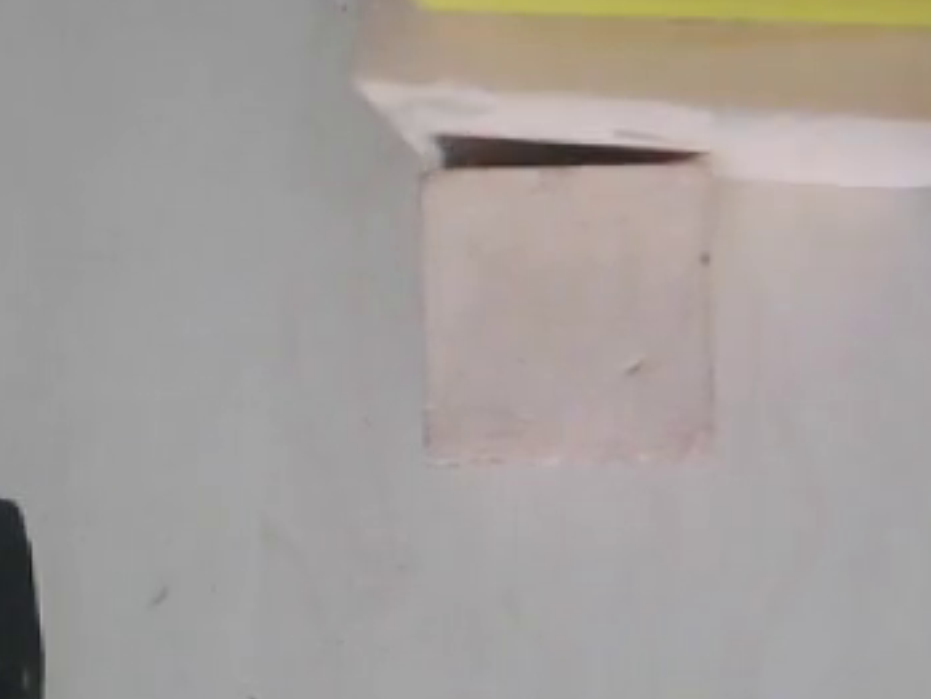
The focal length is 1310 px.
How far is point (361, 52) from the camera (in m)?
0.14
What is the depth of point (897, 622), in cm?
21.1
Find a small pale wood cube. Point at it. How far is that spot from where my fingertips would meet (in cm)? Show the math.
Where the fingertips would meet: at (509, 587), depth ≈ 12.0 cm
Small pale wood cube: at (564, 270), depth ≈ 17.7 cm
Ahead = object depth − fingertip depth = 17.7 − 12.0 = 5.7 cm
Right of the fingertips ≈ 0.8 cm
Down from the fingertips ≈ -2.7 cm
Straight-line distance = √(ahead² + right² + down²) = √(5.7² + 0.8² + (-2.7)²) = 6.4 cm
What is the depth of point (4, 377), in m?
0.22
